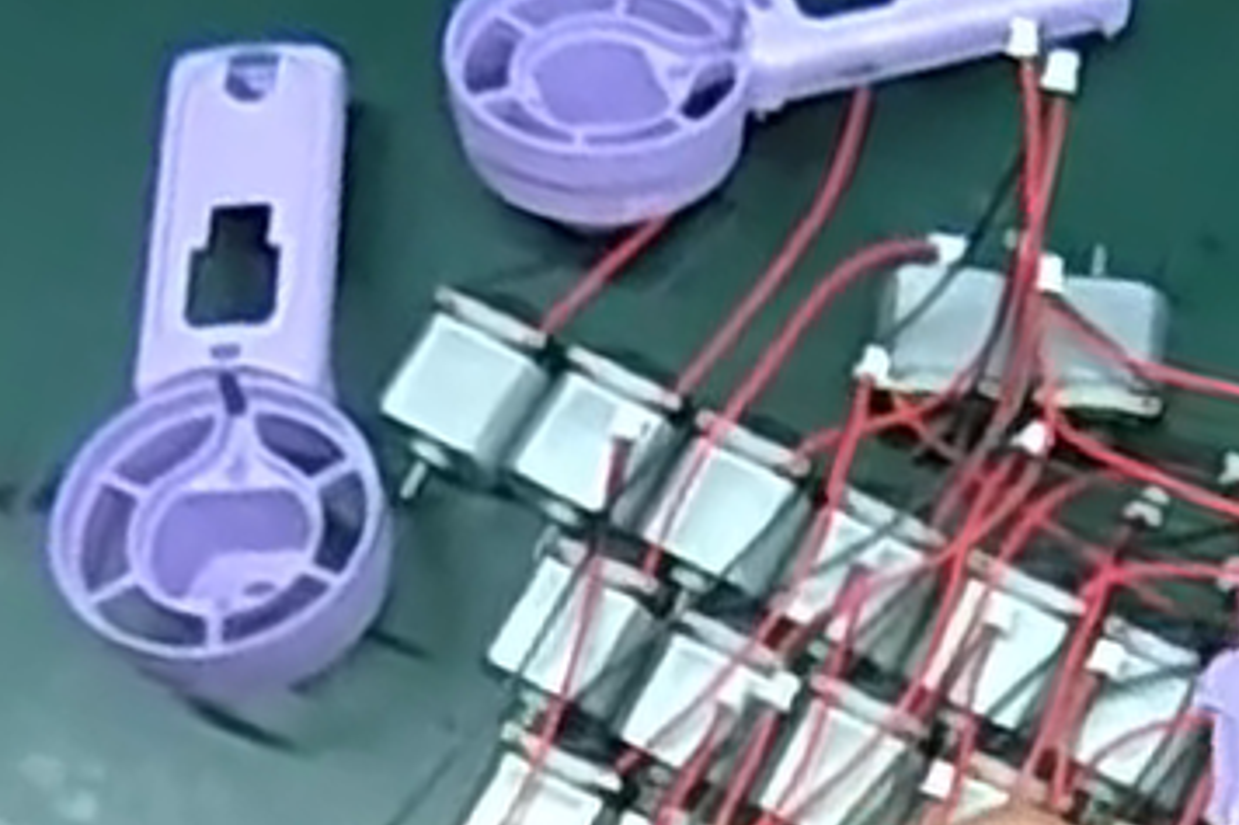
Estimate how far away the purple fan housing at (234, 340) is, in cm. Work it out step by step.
Endpoints: (175, 59), (242, 716)
Physical size ≈ 8.8 cm
Apparent size = √((242 - 175)² + (716 - 59)²) = 660 px
Focal length ≈ 2500 px
Distance = focal length × physical size / apparent size = 2500 × 8.8 / 660 = 33.3 cm
